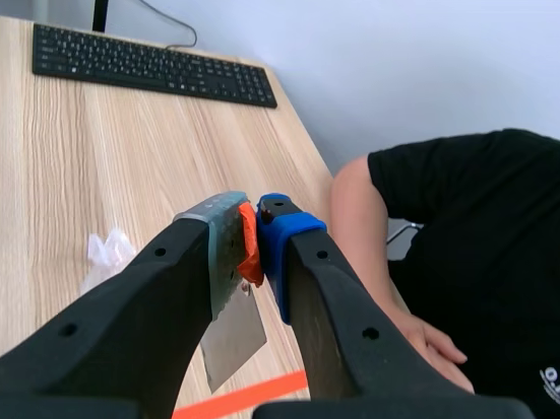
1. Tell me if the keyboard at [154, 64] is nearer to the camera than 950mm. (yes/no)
Yes.
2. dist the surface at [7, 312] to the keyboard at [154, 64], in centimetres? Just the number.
47.1
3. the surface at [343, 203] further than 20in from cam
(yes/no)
Yes.
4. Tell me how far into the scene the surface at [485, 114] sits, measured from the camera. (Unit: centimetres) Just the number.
76.7
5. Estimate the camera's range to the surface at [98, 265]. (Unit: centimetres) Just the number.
38.2
